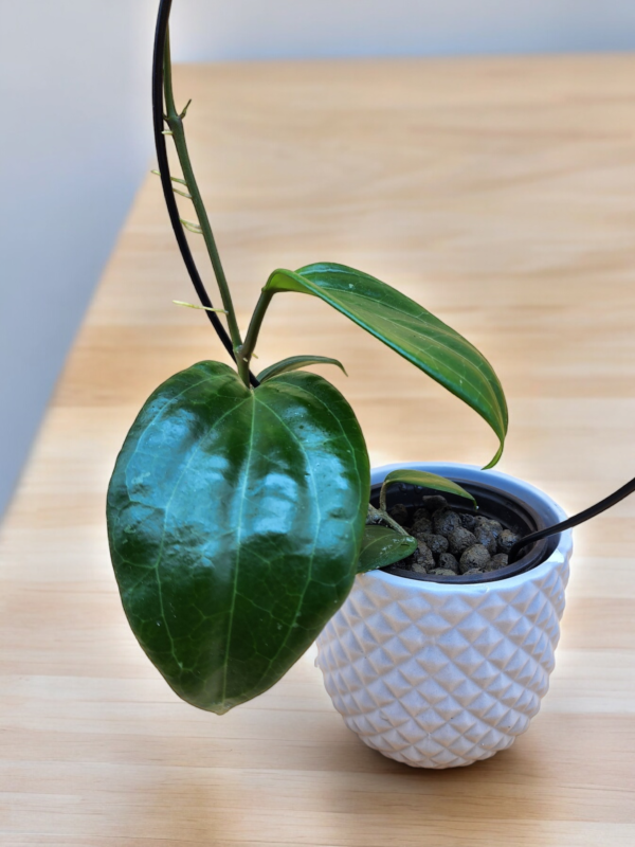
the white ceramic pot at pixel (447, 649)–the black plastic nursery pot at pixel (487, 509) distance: 7 cm
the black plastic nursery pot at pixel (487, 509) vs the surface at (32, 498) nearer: The black plastic nursery pot at pixel (487, 509)
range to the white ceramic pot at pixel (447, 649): 55 cm
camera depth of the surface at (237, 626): 49 cm
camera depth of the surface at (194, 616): 49 cm
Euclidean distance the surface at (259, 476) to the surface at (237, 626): 5 cm
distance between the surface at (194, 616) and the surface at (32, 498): 31 cm
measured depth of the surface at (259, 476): 50 cm
